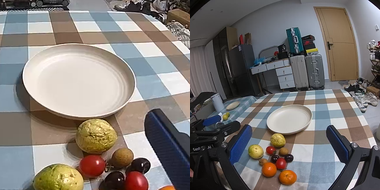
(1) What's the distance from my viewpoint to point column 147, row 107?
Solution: 36.4 cm
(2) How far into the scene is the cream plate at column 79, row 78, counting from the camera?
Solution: 39.1 cm
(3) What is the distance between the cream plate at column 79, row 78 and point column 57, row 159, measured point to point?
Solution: 17.1 cm
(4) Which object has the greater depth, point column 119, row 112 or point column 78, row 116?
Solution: point column 119, row 112
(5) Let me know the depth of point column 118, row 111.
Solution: 34.9 cm
